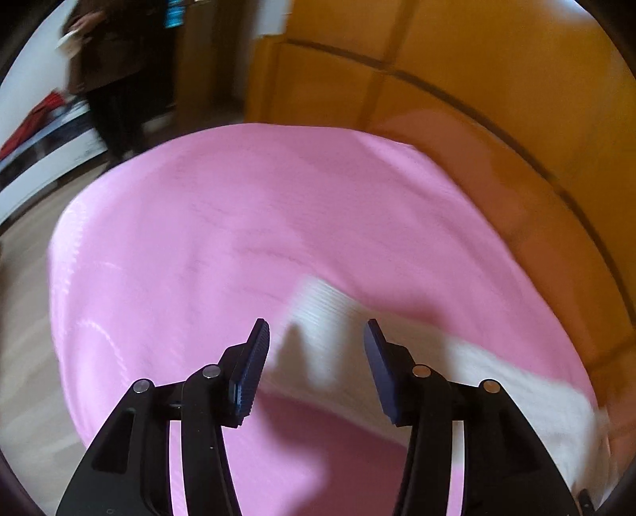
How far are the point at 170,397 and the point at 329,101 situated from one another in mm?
636

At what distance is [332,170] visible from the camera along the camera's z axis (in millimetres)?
300

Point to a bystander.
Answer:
(115, 79)

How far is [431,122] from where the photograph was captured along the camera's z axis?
367 mm

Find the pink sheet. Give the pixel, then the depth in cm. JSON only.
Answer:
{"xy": [222, 238], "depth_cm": 18.9}

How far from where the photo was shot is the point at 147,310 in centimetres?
14.5

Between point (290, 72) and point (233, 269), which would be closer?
point (233, 269)

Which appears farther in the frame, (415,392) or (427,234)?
(427,234)

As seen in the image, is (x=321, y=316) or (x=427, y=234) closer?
(x=321, y=316)

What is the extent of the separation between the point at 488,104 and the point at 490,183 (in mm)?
146

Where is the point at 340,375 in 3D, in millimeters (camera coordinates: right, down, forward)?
(18, 76, 151)

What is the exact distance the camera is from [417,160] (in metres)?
0.404

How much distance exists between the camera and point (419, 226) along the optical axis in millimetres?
282

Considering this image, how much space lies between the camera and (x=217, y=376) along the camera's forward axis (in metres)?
0.072

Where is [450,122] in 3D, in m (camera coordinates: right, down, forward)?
(0.250, -0.253, 0.337)

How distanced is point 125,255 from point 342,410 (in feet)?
0.674

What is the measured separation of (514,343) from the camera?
0.702ft

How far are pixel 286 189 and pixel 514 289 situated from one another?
35.9cm

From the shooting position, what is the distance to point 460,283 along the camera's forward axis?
0.242 metres
